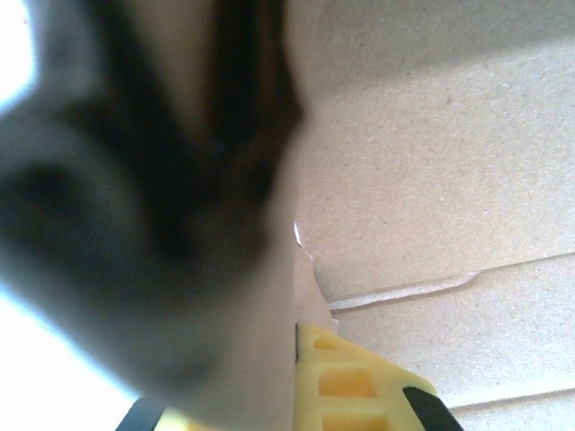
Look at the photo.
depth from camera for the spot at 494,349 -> Around 142 mm.
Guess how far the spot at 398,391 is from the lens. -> Around 60 mm.
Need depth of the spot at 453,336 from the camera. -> Around 144 mm.
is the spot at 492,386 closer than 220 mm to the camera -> Yes.
